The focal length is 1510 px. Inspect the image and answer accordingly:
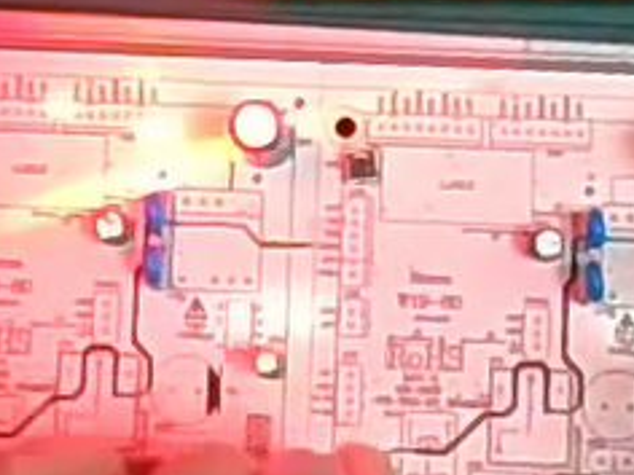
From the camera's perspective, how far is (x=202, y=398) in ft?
0.98

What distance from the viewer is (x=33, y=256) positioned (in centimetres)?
30.3

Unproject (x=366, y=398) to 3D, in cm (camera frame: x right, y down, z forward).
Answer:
(1.0, 3.2, 29.7)

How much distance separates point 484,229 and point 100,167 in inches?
3.04

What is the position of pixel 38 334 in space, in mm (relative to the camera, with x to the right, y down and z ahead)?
(-55, 19, 301)

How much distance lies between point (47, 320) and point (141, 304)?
1.9cm

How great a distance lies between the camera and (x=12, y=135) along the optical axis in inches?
12.01

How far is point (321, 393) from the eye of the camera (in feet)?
0.98

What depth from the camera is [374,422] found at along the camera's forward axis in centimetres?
29.7

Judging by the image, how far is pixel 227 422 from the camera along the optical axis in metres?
0.30

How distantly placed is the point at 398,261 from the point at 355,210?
1.3cm

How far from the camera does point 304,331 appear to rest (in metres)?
0.30

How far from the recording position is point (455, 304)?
0.30m

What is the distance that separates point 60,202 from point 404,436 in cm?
8.2

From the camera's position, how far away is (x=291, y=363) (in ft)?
0.98

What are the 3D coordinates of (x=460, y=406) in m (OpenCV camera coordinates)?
(0.028, 0.033, 0.296)

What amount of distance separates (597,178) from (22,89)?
0.12m
